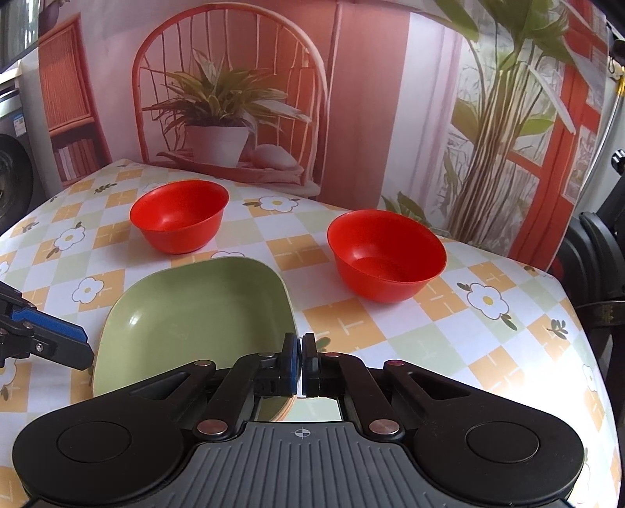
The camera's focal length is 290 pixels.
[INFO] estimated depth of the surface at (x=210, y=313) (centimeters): 21.2
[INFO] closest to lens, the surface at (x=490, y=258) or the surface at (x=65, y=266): surface at (x=65, y=266)
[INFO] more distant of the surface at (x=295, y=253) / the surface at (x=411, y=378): surface at (x=295, y=253)
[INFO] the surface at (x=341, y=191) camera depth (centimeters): 53.7
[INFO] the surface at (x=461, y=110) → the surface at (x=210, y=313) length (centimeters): 47.0
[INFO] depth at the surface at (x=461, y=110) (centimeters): 36.7
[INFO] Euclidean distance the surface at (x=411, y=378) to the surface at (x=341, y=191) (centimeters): 49.7
